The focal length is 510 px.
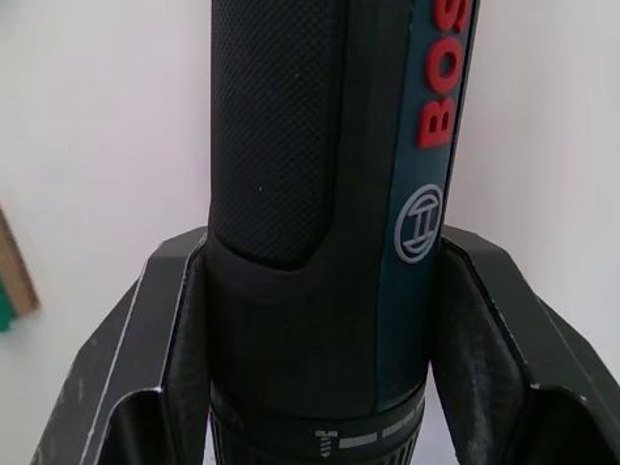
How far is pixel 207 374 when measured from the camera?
0.08 meters

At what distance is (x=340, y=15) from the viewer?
57 mm

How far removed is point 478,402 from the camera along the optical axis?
7.2cm

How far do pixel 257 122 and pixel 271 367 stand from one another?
35 millimetres

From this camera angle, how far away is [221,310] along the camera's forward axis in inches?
3.02

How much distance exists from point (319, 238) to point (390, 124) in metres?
0.02

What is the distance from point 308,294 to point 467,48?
3.8 cm

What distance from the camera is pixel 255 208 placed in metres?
0.07

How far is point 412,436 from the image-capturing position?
0.290 feet

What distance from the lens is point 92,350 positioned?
0.06 meters

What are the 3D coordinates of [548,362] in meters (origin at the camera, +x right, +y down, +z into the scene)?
(0.028, 0.015, 0.063)

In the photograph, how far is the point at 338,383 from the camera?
0.07 m

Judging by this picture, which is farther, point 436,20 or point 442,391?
point 442,391

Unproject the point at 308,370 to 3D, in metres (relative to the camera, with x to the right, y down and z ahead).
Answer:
(0.000, 0.019, 0.074)

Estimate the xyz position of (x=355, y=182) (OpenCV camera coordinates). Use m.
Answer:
(0.005, -0.006, 0.064)

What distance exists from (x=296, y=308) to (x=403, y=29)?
38mm

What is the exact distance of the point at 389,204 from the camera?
0.07m

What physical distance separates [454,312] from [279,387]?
0.03 meters
